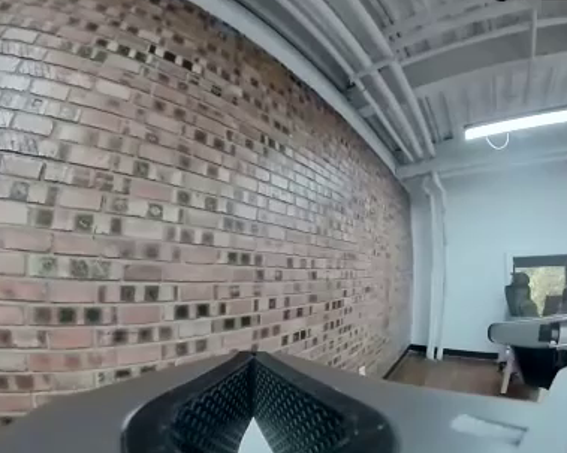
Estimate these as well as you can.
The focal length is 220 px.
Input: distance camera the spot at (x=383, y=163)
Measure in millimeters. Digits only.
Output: 2377
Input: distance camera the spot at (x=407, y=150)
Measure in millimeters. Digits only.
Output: 2382
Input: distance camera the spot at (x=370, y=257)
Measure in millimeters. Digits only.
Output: 1772
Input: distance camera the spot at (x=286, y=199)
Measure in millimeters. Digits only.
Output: 1049
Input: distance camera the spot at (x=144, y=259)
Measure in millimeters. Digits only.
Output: 549
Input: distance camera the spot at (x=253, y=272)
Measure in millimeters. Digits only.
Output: 851
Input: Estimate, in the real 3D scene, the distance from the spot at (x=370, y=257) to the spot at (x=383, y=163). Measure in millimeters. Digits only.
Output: 1174
